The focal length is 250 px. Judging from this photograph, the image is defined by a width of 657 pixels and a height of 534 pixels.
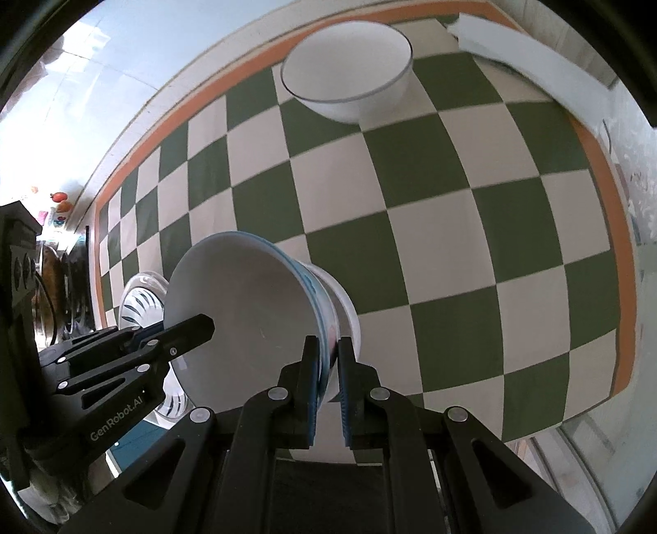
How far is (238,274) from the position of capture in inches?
6.00

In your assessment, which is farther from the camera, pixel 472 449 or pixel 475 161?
pixel 475 161

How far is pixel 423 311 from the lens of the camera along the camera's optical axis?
19.2cm

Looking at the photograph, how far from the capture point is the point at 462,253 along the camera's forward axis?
0.589 feet

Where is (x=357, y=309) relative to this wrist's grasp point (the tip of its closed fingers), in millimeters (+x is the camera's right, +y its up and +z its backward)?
(21, 13, -80)

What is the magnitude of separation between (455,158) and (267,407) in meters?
0.215

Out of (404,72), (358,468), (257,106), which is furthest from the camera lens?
(257,106)

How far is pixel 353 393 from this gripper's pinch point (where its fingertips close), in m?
0.049

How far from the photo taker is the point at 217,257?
0.139 meters

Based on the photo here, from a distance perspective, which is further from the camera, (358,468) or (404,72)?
(358,468)

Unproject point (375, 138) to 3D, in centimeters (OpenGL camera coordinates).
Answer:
(4.0, 12.5, -19.7)

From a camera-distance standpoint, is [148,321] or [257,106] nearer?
[257,106]

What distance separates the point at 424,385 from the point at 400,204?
151 millimetres

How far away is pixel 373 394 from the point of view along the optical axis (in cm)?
7.9

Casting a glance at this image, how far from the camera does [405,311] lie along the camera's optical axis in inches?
7.74

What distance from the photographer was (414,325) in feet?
0.639

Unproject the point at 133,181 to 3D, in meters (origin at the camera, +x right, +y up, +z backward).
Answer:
(-0.358, 0.180, -0.333)

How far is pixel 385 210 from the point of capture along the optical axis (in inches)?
7.81

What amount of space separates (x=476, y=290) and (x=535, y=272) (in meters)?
0.057

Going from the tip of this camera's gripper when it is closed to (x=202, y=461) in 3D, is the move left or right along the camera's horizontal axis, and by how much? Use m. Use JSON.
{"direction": "left", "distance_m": 0.035}

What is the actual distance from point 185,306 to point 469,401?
0.764 feet

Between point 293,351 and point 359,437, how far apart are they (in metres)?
0.100

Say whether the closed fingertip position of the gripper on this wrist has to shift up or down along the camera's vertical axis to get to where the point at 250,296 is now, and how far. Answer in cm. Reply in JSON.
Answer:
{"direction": "up", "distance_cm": 2.6}

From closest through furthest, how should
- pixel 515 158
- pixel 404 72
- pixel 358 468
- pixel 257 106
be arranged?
pixel 404 72, pixel 515 158, pixel 358 468, pixel 257 106

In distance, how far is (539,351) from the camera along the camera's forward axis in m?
0.157

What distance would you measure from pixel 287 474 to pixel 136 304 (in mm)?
295

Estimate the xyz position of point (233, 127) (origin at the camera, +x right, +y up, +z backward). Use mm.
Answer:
(-116, 184, -249)
